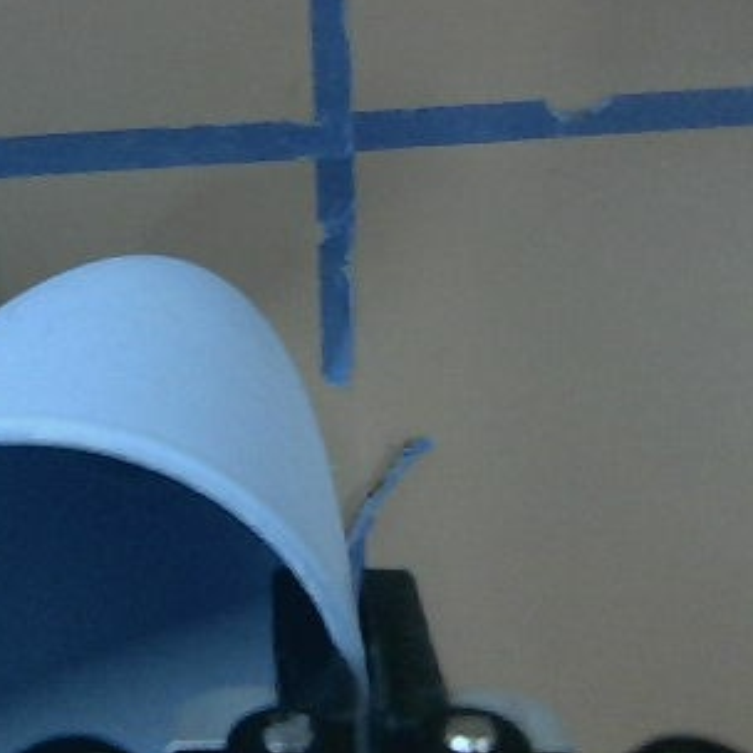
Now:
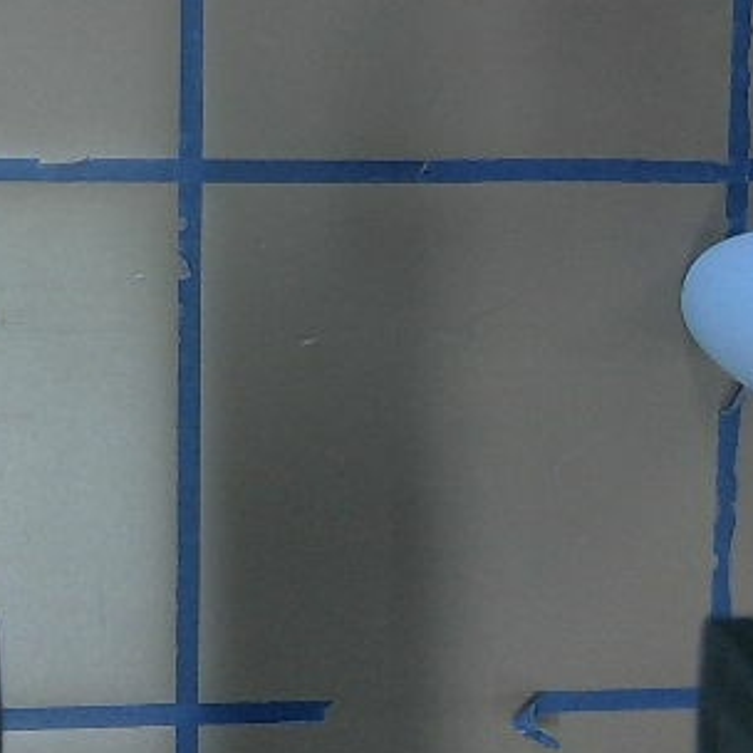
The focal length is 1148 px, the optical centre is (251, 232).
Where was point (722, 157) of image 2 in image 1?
[303, 115]
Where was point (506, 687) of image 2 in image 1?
out of view
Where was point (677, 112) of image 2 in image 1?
[208, 39]
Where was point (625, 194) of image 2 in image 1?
[127, 194]
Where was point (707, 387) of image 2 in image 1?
hidden
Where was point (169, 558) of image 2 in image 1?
out of view
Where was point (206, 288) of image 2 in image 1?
out of view
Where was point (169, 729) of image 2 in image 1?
out of view
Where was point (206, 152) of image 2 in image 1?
out of view
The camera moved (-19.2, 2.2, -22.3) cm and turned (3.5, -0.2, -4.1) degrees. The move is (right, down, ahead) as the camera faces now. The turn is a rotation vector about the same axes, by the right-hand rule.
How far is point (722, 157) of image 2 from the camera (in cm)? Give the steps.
Same point in image 1: (303, 115)
Lens distortion: small
With the camera's turn undone = (303, 115) rotated by (-3.5, 0.2, 4.1) degrees = (312, 190)
Shift in x = 312 - 722 = -410 px
Pixels from centre = 312 - 251 = 61 px
Depth = (focal length * move right - pixels from centre * move ahead) / shift = (1148 * (-19.2) - 61 * (-22.3)) / (-410) = (-22041.6 - (-1360.3)) / (-410) = -20681.3 / (-410) = 50.4 cm
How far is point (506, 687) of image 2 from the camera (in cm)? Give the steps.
Same point in image 1: out of view, so can't triangulate
Depth: about 51.2 cm
